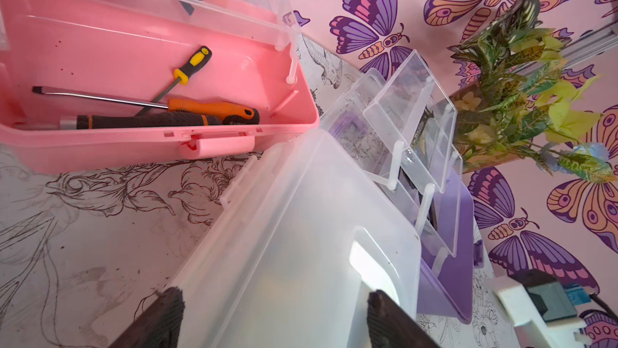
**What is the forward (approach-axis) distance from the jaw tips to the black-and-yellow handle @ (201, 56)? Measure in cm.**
Roughly 24.2 cm.

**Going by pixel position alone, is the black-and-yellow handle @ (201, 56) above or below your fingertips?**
Above.

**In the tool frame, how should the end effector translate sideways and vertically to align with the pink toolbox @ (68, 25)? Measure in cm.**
Left by 19.7 cm; up by 9.7 cm.

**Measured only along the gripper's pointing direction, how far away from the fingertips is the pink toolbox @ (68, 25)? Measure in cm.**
Roughly 19.5 cm.

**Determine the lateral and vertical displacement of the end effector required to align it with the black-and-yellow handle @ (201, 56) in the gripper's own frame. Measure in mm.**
Left by 89 mm; up by 68 mm.

